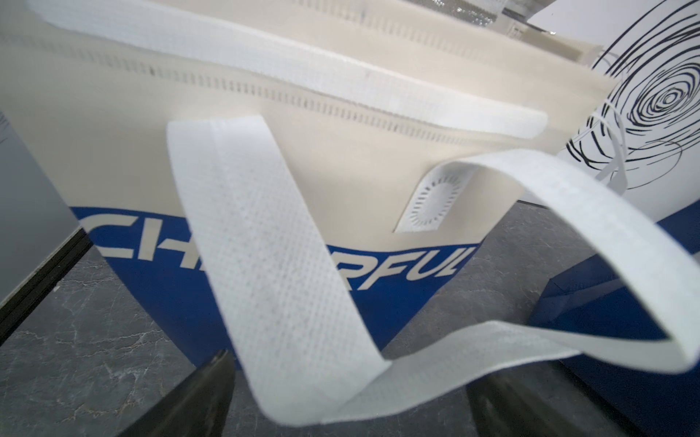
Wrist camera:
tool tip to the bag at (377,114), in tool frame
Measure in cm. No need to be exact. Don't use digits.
One centimetre to the right, eight centimetres up and two centimetres forward
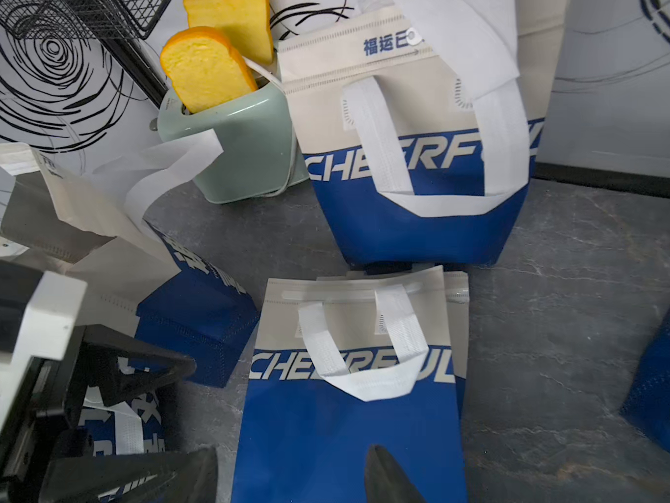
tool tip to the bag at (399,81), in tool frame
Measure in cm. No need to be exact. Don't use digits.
Seven centimetres to the right, ten centimetres up and twenty centimetres forward
